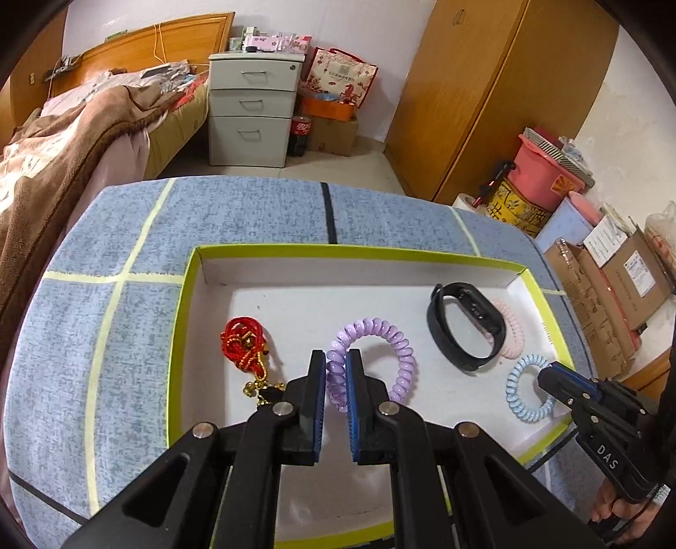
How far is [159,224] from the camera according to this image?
172 mm

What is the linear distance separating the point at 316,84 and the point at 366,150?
0.580m

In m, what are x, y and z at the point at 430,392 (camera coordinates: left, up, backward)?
(-0.060, -0.062, -0.144)

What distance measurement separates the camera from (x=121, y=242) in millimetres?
154

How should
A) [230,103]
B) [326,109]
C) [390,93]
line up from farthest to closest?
1. [390,93]
2. [326,109]
3. [230,103]

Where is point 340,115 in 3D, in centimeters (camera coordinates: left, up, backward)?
(-3.4, 93.6, -116.5)

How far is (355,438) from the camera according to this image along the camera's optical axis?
2.58 inches

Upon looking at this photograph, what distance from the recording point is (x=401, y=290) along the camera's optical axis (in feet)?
0.606

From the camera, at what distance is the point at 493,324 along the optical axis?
0.162 m

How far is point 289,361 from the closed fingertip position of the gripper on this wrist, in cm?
2.6

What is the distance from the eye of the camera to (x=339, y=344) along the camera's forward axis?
0.429 ft

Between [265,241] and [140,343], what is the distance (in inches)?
4.43

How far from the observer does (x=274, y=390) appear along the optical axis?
0.376 feet

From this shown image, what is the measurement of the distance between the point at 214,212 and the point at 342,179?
116.1cm

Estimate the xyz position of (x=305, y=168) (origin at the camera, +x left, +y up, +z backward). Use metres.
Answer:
(0.143, 0.619, -1.212)

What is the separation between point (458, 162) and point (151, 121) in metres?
1.082

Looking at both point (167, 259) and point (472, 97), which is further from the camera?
point (472, 97)

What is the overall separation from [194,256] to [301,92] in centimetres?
135.4

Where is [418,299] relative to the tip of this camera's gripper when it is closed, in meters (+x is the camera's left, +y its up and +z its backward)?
(-0.062, 0.028, -0.054)

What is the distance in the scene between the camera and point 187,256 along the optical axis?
162 millimetres

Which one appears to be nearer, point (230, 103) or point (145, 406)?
point (145, 406)

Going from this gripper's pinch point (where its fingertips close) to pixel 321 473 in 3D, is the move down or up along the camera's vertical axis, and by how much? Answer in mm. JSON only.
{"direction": "down", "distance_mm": 56}

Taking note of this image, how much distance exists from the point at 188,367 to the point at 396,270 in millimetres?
142

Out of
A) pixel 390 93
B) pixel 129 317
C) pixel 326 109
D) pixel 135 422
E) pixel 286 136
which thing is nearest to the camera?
pixel 135 422

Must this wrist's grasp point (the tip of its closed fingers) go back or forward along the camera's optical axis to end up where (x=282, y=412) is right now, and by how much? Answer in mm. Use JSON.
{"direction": "back", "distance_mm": 59}

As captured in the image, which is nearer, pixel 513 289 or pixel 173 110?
pixel 513 289

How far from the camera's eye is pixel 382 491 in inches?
4.12
